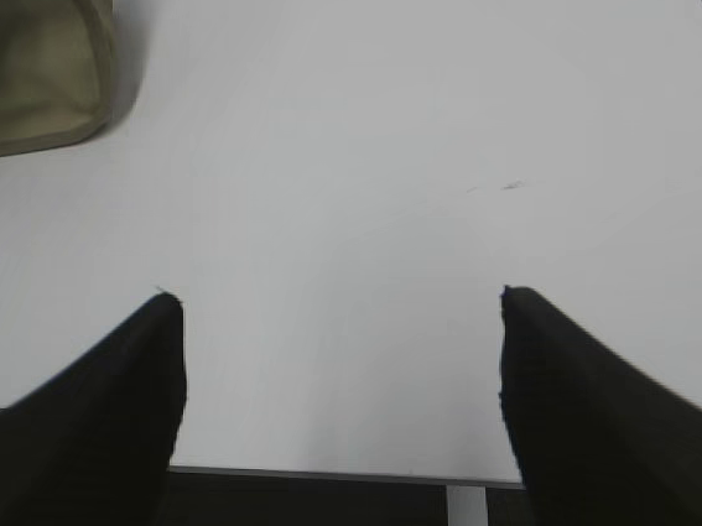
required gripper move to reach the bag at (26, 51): left 8.4 inches, up 0.0 inches, forward 13.4 inches
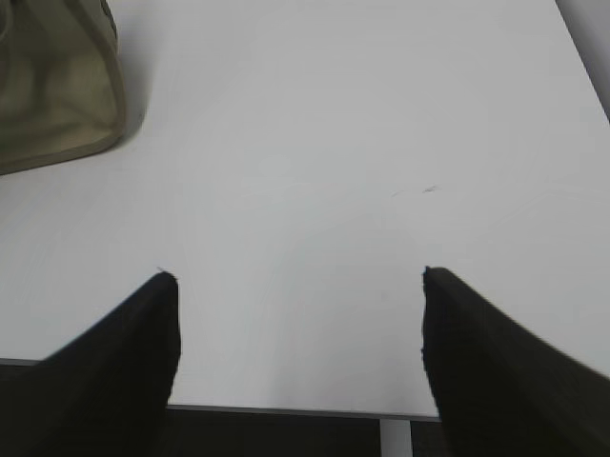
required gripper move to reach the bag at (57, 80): left 8.4 inches, up 0.2 inches, forward 13.4 inches
